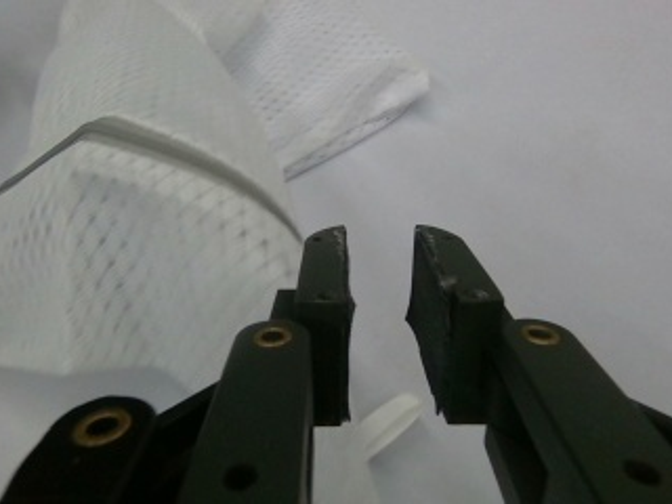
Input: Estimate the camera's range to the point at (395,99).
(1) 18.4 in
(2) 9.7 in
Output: (2) 9.7 in
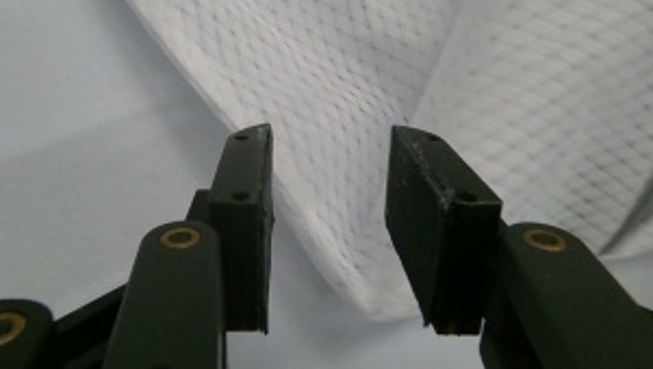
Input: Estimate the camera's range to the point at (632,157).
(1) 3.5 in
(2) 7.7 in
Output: (2) 7.7 in
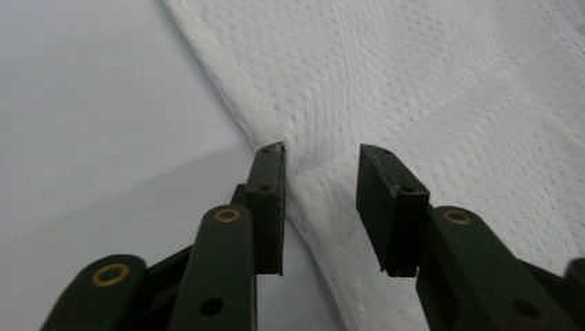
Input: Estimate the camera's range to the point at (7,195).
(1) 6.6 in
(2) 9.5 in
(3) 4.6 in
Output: (3) 4.6 in
